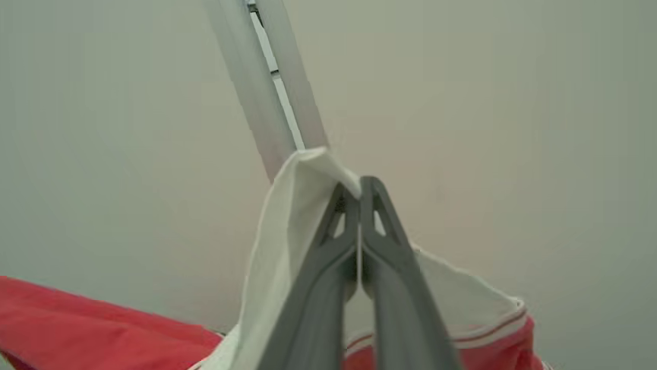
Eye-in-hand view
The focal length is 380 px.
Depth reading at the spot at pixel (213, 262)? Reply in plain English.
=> Roughly 0.418 m from the viewpoint.
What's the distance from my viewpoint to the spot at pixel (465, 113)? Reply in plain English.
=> Estimated at 0.326 m.
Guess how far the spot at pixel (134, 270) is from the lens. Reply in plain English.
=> It's about 0.440 m away.
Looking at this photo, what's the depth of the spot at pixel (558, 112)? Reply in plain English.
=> 0.315 m from the camera.
